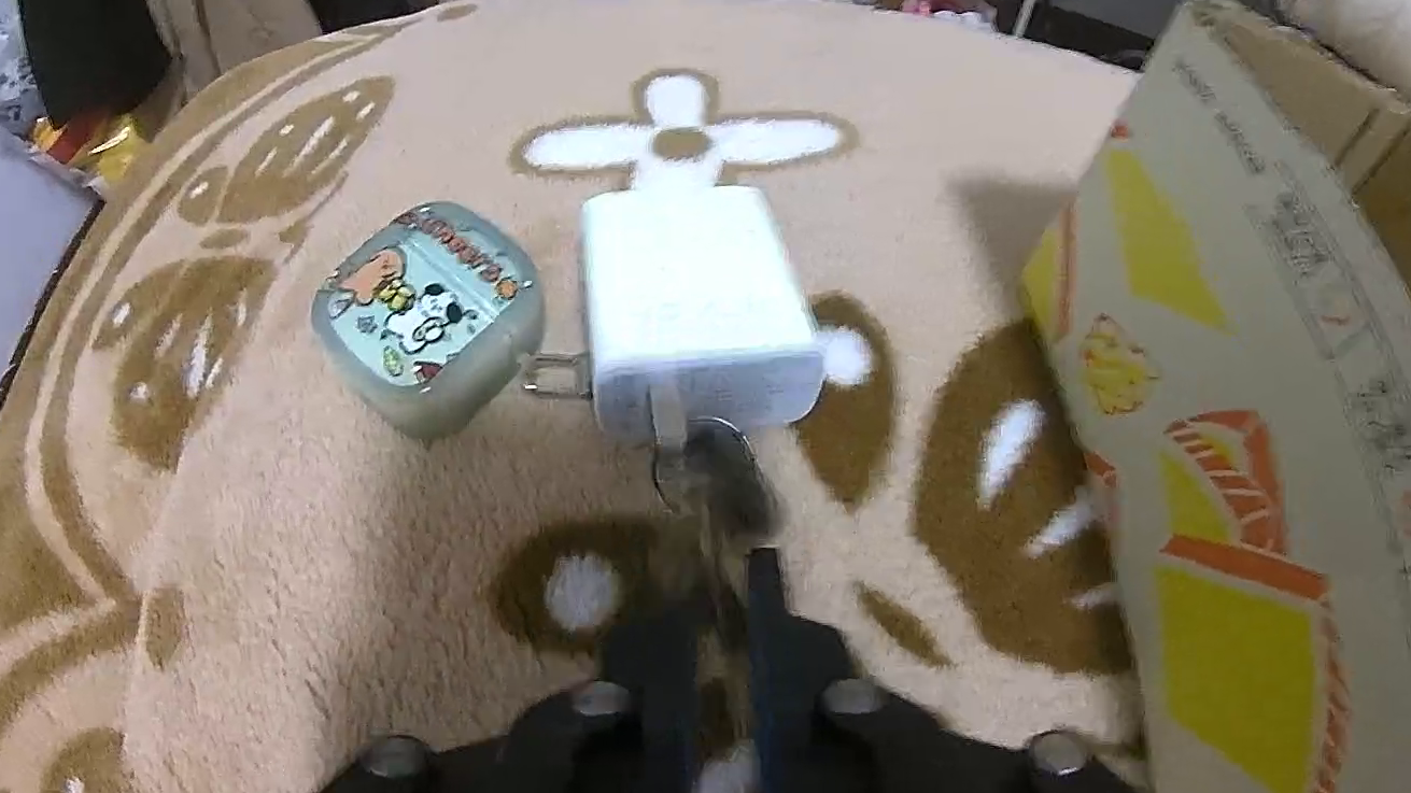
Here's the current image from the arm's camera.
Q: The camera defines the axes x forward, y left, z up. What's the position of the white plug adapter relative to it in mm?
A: 150, 6, 21
